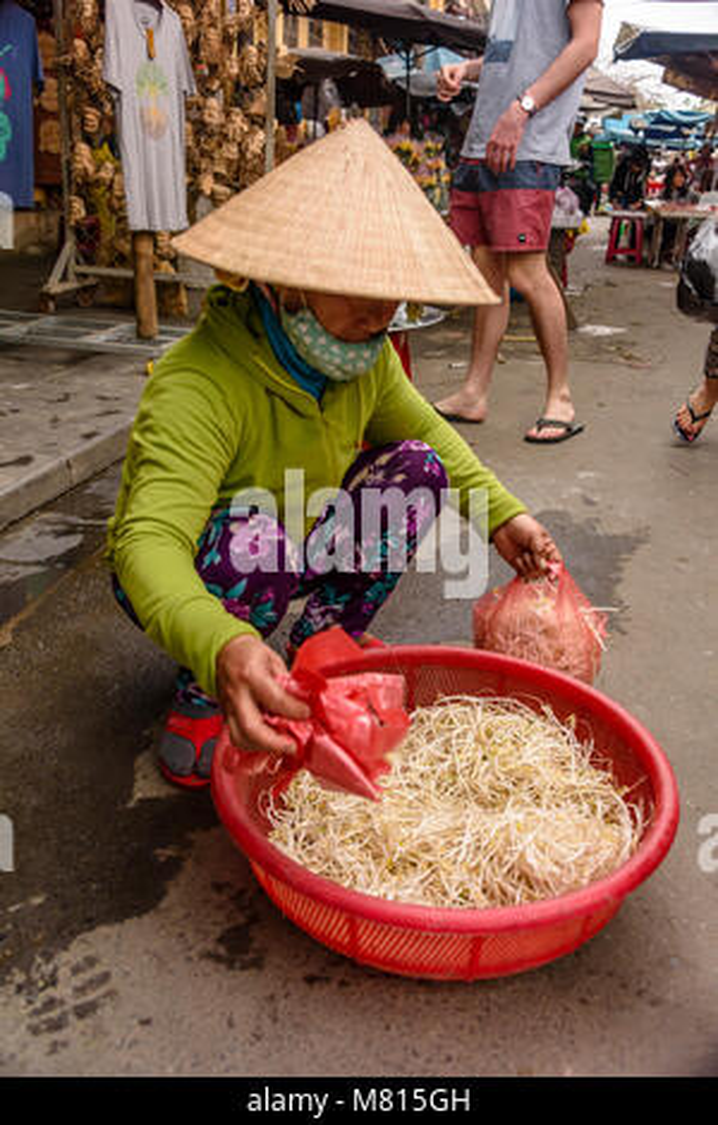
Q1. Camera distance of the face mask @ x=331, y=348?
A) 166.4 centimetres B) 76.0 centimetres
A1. A)

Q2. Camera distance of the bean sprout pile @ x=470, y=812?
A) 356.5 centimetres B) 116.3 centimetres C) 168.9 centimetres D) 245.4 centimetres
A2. C)

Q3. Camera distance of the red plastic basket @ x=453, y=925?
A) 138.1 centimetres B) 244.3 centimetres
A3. A)

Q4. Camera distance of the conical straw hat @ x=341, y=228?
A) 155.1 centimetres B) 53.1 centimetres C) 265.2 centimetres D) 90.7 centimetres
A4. A)

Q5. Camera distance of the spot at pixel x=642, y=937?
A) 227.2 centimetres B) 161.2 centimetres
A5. B)

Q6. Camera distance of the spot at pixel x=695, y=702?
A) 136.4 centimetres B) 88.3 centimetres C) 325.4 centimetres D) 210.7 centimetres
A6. D)

